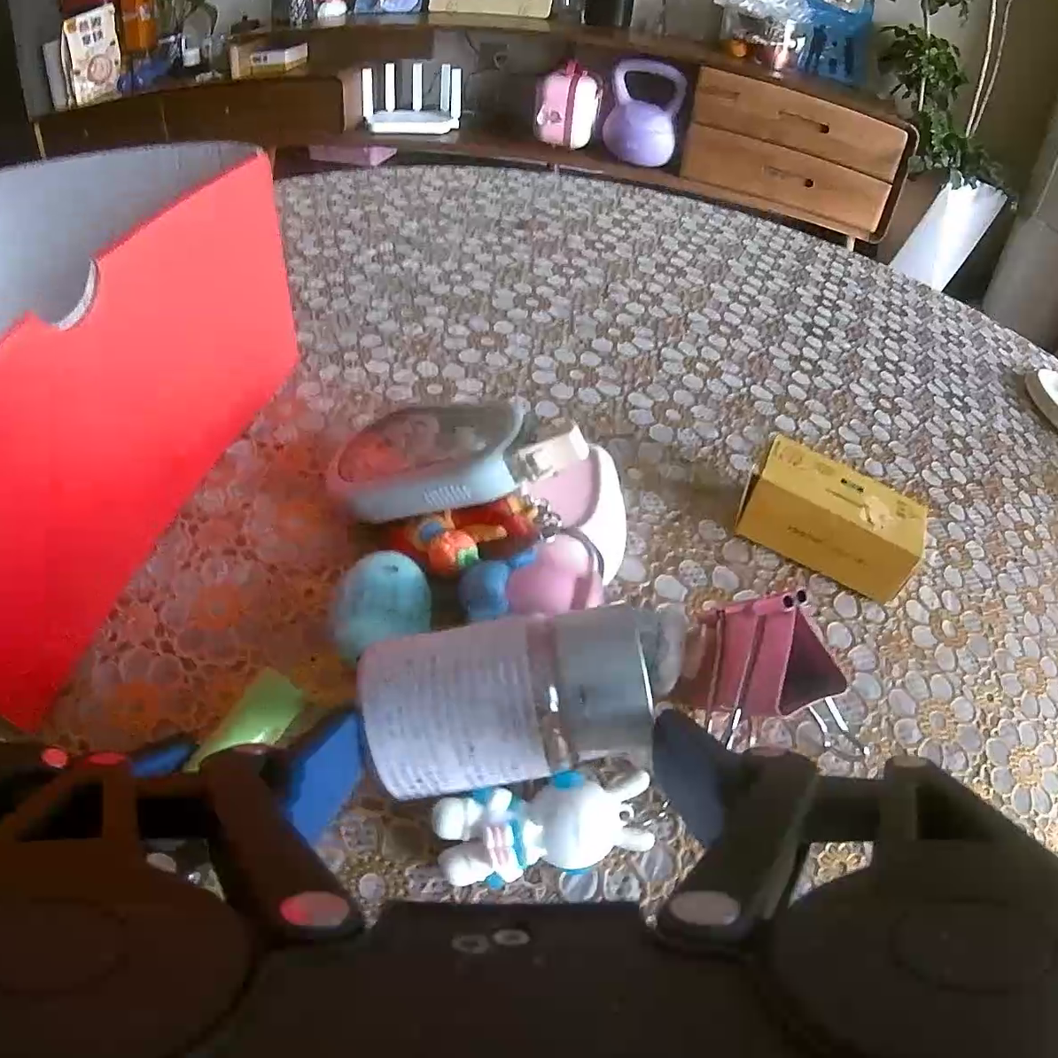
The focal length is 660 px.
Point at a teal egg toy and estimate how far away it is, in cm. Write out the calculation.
Position in the image: (381, 604)
Edge pixels: (330, 621), (427, 580)
Span in the image = sqrt((427 - 330)**2 + (621 - 580)**2) = 105 px
Actual span ~ 3.2 cm
Depth = focal length * actual span / span in the image = 660 * 3.2 / 105 = 20.1 cm
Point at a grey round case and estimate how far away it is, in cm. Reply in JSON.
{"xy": [430, 467], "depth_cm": 20.1}
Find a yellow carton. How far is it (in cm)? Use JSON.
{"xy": [833, 516], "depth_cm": 21.3}
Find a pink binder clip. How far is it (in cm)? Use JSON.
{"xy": [766, 662], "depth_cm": 15.9}
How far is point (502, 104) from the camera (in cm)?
148.8
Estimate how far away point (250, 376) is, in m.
0.250
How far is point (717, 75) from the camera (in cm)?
107.4
